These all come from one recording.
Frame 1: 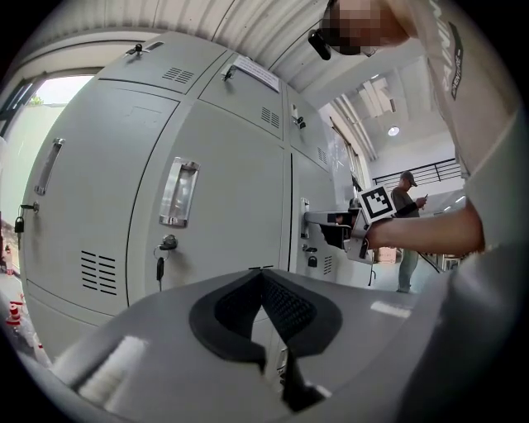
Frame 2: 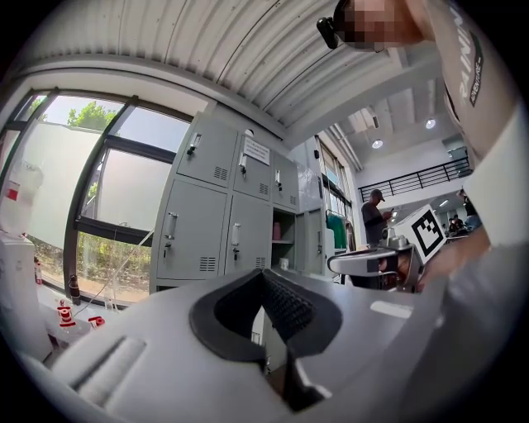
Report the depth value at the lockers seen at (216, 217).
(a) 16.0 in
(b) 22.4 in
(b)
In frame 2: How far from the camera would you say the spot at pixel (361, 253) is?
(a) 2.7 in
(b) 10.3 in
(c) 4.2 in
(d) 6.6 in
(d)
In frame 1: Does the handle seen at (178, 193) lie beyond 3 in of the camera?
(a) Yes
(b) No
(a)
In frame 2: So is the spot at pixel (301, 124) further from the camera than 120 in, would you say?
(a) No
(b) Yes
(a)
